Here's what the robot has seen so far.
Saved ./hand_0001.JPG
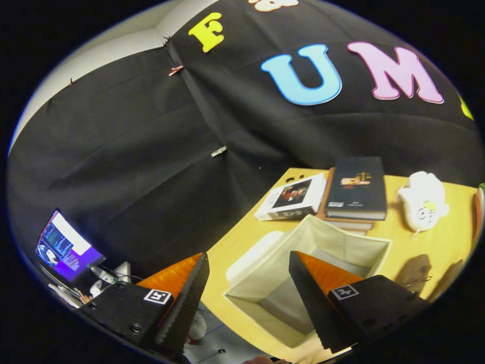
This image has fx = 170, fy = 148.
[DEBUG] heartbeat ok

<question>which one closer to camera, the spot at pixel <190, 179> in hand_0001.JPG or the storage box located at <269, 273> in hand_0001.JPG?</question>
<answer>storage box located at <269, 273> in hand_0001.JPG</answer>
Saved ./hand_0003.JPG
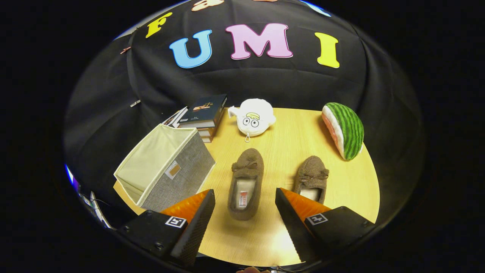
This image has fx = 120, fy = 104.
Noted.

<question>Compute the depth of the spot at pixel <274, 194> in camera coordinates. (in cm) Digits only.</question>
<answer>30.8</answer>
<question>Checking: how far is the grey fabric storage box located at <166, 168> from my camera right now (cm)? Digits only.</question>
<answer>21.8</answer>
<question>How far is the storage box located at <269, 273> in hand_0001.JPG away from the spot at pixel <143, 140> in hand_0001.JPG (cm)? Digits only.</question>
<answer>93.3</answer>
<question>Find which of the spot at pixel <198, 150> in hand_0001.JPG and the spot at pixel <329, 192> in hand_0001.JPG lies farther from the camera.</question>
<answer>spot at pixel <198, 150> in hand_0001.JPG</answer>
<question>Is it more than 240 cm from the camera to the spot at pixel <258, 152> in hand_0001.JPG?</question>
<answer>no</answer>
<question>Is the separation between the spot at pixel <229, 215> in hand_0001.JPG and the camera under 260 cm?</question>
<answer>yes</answer>
